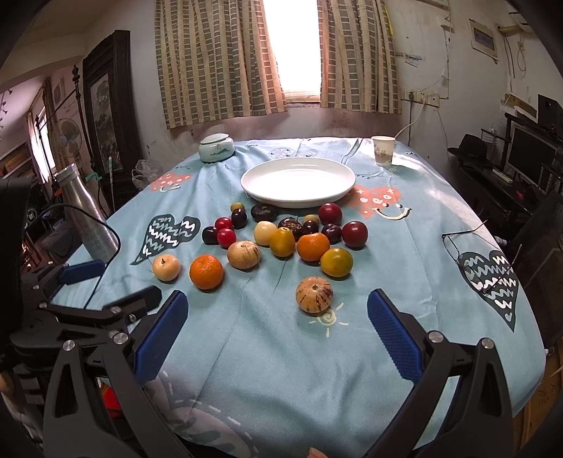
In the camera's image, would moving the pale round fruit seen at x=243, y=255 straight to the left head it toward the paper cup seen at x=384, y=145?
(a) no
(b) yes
a
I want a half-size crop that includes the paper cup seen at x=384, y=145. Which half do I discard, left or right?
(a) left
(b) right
a
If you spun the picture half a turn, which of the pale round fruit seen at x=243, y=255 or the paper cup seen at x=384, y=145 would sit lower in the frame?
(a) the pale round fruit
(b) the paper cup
b
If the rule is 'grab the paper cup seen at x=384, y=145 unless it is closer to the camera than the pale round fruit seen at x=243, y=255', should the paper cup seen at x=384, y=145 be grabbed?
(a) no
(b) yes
b
